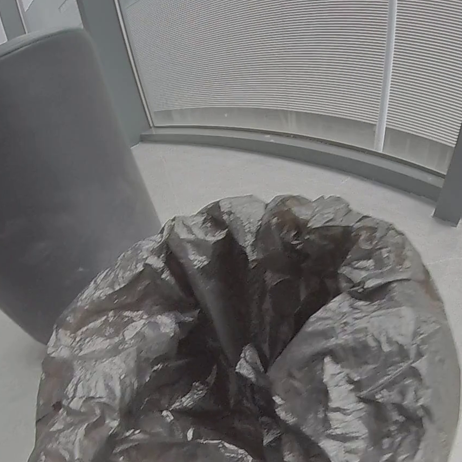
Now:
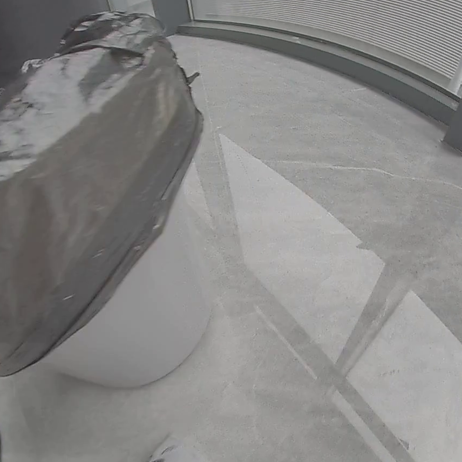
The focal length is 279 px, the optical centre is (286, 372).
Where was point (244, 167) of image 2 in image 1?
hidden
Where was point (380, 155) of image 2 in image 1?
hidden
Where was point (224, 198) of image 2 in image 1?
hidden
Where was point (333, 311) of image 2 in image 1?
hidden
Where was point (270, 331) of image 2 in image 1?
hidden
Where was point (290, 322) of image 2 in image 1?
hidden
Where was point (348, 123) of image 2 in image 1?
hidden
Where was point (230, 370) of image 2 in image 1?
out of view
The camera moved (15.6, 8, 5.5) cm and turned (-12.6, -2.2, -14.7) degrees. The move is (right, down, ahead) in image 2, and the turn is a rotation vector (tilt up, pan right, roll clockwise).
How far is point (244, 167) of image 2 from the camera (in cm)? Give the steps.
Match in image 1: hidden, so can't triangulate
Estimated depth ≈ 36.7 cm
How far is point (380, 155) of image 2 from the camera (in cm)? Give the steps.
Match in image 1: hidden, so can't triangulate
Estimated depth ≈ 37.8 cm
